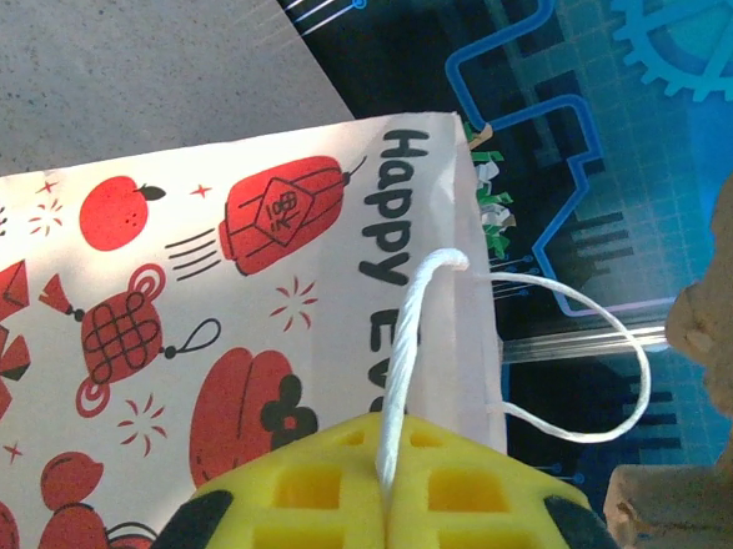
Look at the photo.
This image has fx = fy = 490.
1. Would you say the spot at (699, 489) or the spot at (652, 312) is farther from the camera?
the spot at (652, 312)
2. The spot at (523, 426) vs the spot at (581, 110), which is nearer the lens?
the spot at (581, 110)
3. Need the farther of the spot at (642, 492) and the spot at (580, 51) from the camera.
the spot at (580, 51)
4. Straight-line distance, the spot at (652, 312) to the spot at (642, 492)? Measure in m.
0.873 m
5. Let me know the depth of the spot at (664, 130). Measure in m.
0.637 m
6. If you stretched a string from the spot at (523, 426) straight to the spot at (580, 51), how long would it be? Measure in m.
0.708 m
